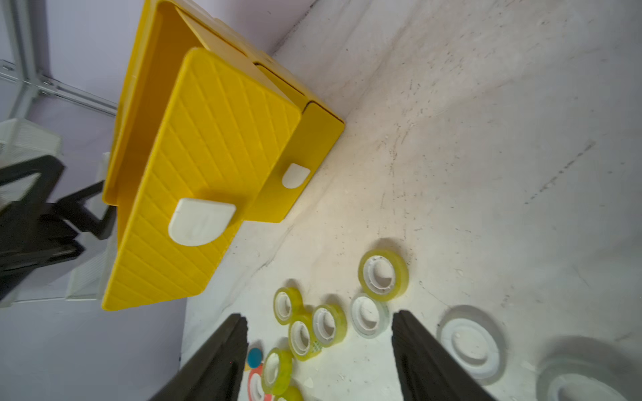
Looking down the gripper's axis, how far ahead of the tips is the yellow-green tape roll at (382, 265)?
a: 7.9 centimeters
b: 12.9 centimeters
b
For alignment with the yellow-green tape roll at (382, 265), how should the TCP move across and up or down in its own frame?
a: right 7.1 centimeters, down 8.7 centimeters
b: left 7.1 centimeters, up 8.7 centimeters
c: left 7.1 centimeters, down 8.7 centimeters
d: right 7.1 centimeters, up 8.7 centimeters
a
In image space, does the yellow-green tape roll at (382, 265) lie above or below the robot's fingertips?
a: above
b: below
a
